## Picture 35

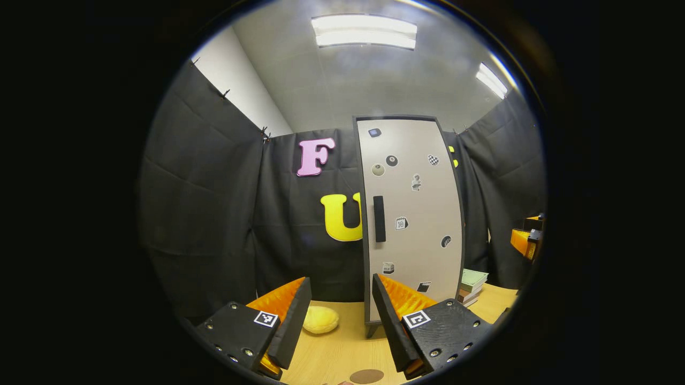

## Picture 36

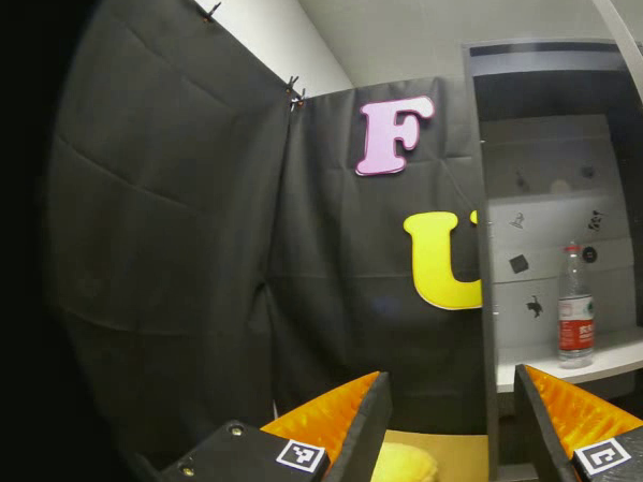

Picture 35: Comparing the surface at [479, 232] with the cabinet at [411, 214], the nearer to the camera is the cabinet at [411, 214].
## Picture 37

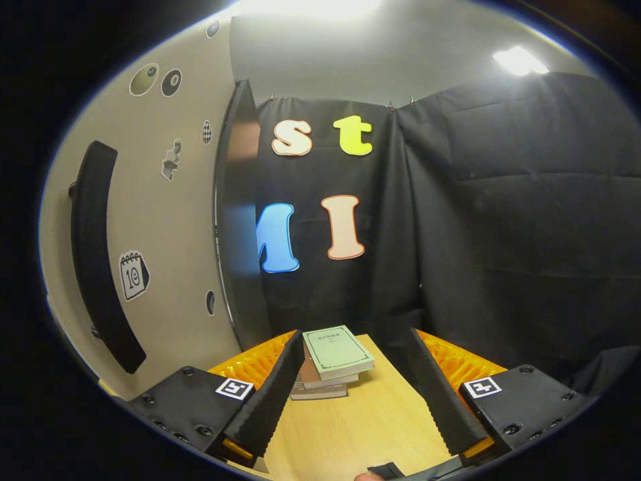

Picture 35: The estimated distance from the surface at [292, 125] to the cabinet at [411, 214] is 140.4 inches.
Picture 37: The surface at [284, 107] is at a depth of 32.2 inches.
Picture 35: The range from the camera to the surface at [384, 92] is 87.0 inches.
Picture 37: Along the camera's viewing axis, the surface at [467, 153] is 22.8 inches out.
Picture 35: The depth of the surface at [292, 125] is 131.9 inches.
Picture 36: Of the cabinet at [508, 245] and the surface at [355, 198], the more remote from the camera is the surface at [355, 198].
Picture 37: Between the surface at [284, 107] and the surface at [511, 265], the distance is 46.0 inches.
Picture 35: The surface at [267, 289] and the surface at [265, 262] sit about 10.1 inches from each other.
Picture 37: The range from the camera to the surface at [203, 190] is 11.3 inches.
